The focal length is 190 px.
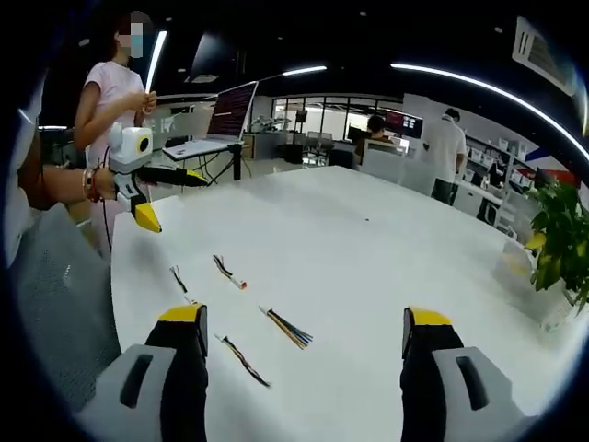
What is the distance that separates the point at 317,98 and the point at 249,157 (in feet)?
9.946

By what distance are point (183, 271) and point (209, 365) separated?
17.1 cm

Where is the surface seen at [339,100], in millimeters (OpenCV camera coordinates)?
(1182, -3901, 5166)

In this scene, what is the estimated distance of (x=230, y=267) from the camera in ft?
0.988

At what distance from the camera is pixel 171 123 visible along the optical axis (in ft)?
13.953

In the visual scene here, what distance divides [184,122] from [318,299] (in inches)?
249.41

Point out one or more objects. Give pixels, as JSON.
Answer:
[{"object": "coloured multi-wire cable", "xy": [287, 328]}]

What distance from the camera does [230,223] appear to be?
0.429 meters

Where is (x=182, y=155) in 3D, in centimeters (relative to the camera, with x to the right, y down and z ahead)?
(-37.2, -21.7, 49.9)

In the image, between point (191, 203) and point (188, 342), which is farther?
point (191, 203)

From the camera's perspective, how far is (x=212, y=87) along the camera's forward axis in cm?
464.6

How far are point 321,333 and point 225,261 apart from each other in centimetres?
19.9

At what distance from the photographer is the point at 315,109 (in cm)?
555.9

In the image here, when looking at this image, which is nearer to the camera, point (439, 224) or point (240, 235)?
point (240, 235)

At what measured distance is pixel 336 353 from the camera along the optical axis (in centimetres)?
18.8

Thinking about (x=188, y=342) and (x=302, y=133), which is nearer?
(x=188, y=342)

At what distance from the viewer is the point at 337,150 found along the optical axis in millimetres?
4470

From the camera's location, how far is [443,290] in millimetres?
281
